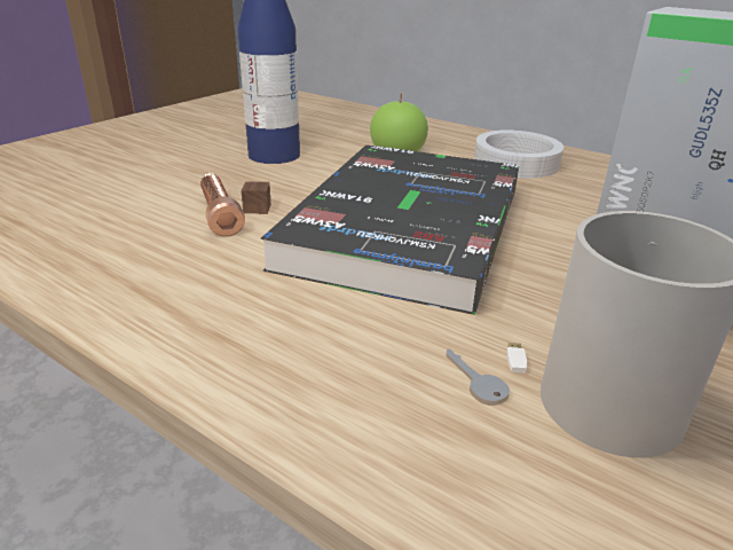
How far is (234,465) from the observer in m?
0.29

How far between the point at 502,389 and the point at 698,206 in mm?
172

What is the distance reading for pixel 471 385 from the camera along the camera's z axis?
327 mm

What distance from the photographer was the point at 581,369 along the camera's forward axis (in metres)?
0.28

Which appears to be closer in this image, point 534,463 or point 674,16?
point 534,463

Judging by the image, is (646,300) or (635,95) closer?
(646,300)

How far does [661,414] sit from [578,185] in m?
0.38

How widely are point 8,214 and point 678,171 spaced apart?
0.54 meters

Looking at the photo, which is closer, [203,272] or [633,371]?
[633,371]

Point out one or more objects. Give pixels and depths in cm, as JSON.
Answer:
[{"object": "key", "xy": [482, 384], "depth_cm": 32.9}, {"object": "plug", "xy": [517, 358], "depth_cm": 34.8}, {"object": "bolt", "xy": [221, 207], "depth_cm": 47.1}]

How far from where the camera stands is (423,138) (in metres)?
0.65

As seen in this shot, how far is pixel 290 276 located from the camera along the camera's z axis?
433 mm

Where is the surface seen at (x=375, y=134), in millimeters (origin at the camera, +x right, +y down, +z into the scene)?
(10, -158, 646)

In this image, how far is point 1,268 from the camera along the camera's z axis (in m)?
0.43

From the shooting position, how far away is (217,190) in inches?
19.98

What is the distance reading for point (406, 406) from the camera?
317 millimetres

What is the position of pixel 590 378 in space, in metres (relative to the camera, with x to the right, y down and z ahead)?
(0.109, 0.051, 0.280)

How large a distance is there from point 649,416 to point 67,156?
636 millimetres
